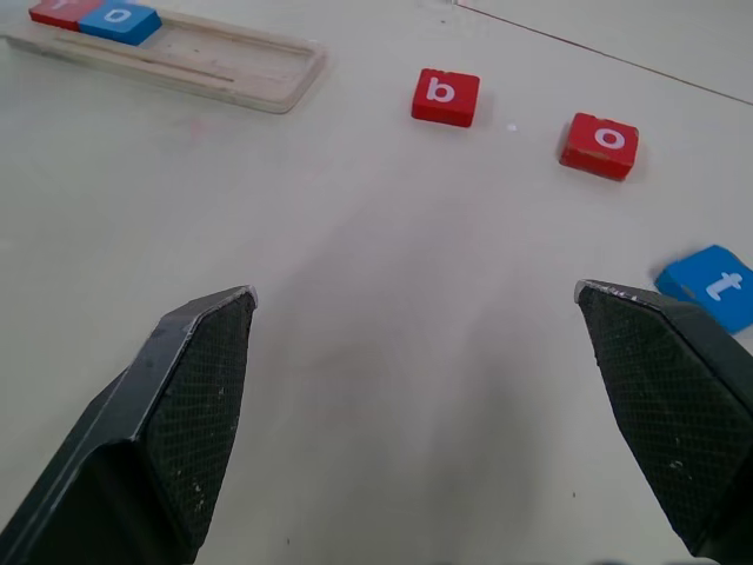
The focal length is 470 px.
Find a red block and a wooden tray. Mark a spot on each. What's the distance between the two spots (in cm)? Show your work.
Red block: at (602, 146), depth: about 20.2 cm
Wooden tray: at (197, 55), depth: about 24.0 cm
Difference across the image: about 20.1 cm
Depth difference = 24.0 - 20.2 = 3.8 cm
Straight-line distance = sqrt(difference across the image^2 + depth difference^2) = sqrt(20.1^2 + 3.8^2) = 20.5 cm
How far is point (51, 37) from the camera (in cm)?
24.2
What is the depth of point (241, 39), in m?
0.250
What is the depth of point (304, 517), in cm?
11.5
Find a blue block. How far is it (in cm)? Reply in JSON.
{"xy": [712, 279], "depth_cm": 16.4}
